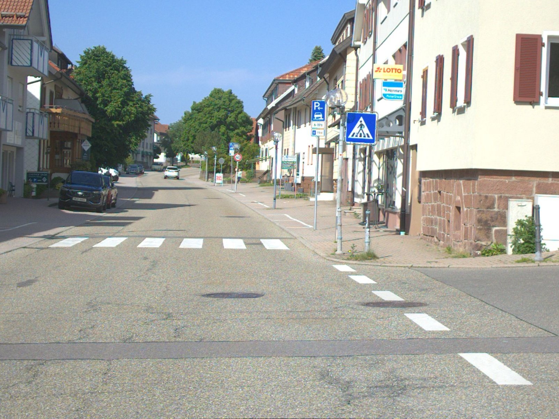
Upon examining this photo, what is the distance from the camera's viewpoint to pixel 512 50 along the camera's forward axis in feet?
73.1

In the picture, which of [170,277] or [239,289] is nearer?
[239,289]

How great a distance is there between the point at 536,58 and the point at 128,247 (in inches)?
389

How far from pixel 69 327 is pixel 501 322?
448cm

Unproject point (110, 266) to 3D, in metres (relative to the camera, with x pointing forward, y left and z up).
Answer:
(20.72, 2.92, -0.98)

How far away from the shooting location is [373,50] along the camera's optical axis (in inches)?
1950

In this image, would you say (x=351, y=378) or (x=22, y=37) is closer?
(x=351, y=378)

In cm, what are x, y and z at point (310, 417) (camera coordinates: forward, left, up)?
(759, -19, -131)

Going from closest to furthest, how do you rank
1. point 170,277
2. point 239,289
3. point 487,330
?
point 487,330 → point 239,289 → point 170,277

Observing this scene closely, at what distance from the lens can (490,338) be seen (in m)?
11.2

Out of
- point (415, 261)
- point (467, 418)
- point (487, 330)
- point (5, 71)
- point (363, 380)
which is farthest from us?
point (5, 71)

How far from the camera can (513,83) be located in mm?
22306

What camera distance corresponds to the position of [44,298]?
15187mm

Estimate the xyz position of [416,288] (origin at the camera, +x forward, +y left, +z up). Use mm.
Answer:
(16635, -1911, -1097)

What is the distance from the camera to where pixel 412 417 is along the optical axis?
763 cm

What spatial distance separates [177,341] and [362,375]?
2.55 metres

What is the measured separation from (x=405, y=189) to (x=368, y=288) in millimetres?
18420

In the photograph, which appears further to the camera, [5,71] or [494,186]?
[5,71]

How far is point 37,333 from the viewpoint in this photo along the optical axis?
38.0ft

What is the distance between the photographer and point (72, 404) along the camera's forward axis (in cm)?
797

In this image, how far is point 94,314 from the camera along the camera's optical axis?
44.0 feet

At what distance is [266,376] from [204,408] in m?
1.40

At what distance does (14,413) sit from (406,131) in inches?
1065
